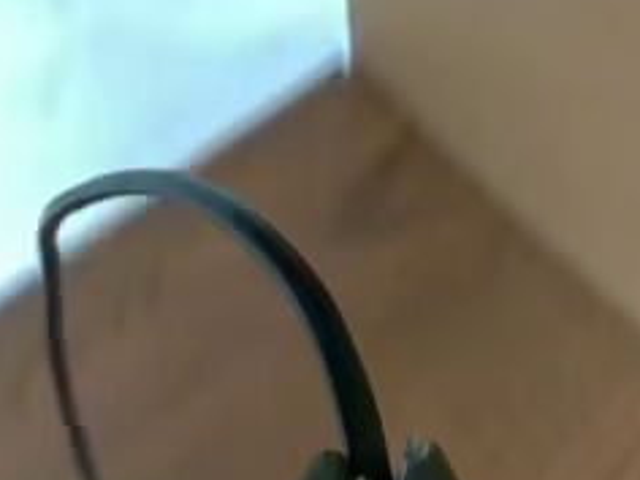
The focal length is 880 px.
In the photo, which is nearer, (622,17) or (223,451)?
(622,17)

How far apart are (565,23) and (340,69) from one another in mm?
225

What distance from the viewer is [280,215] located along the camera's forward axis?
0.518 metres

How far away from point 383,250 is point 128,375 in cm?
15.5

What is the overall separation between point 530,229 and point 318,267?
12.3 centimetres

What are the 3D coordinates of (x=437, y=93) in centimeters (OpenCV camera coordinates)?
(6.7, -8.2, 48.8)

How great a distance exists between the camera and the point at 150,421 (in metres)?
0.464

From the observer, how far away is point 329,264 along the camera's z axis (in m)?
0.500

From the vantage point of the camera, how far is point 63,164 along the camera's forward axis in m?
0.453

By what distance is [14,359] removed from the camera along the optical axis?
1.593 ft

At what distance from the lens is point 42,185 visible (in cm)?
45.4

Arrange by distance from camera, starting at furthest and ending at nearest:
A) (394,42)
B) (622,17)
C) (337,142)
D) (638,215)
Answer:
(337,142) > (394,42) > (638,215) > (622,17)

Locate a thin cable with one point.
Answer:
[302, 283]

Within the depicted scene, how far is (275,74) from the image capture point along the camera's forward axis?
523mm

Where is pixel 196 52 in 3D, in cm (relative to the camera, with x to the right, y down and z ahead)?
(-6.4, -9.8, 46.1)

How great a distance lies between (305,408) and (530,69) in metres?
0.205

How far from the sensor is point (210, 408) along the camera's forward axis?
46.5cm
